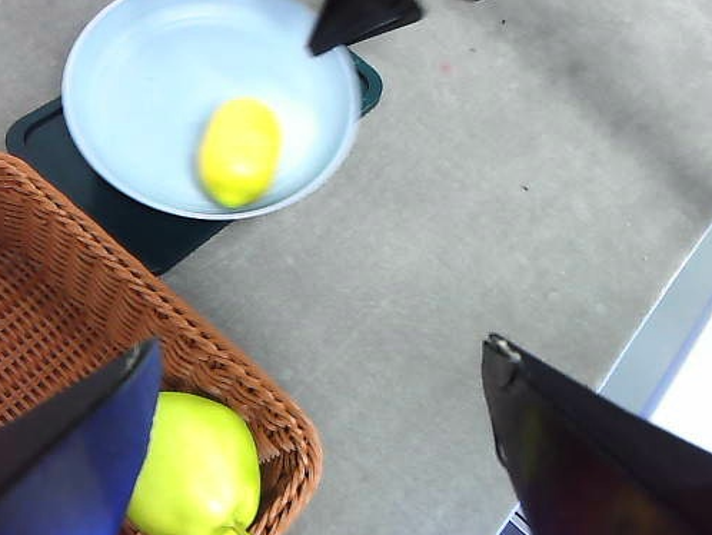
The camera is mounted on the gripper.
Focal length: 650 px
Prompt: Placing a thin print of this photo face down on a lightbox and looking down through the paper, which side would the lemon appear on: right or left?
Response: Right.

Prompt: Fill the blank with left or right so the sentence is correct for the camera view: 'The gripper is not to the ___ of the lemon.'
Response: Left.

